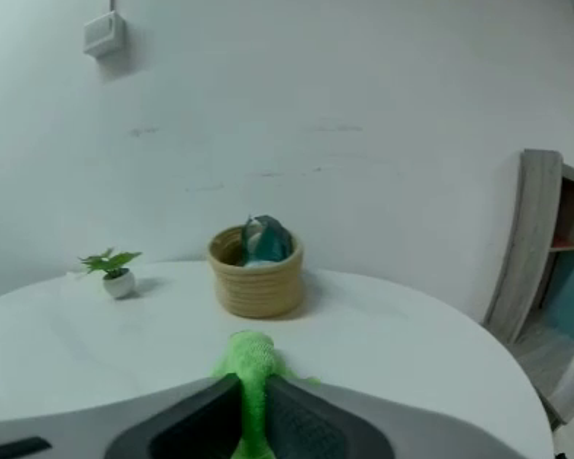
<question>Which of these two is further from the camera: pixel (108, 369), pixel (335, 85)?</question>
<answer>Pixel (335, 85).</answer>
<question>If you measured from the camera, would pixel (126, 300) or pixel (181, 206) be closer?</question>
<answer>Pixel (126, 300).</answer>
<question>How far is pixel (286, 244) from me, looking through this camera?</question>
<answer>31.6 cm.</answer>
<question>Please estimate how far pixel (108, 369) lies from pixel (238, 357).</question>
<answer>21.6 cm.</answer>
<question>What's the camera depth reading for pixel (238, 357)?</question>
<answer>10.1 cm.</answer>
